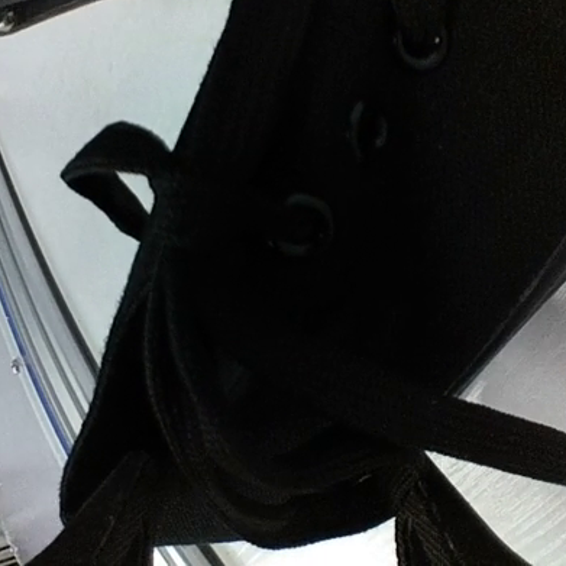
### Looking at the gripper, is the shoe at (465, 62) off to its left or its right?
right

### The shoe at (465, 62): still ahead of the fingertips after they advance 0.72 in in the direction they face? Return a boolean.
false

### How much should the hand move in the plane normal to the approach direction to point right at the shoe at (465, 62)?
right 1.0 in, then up 3.1 in

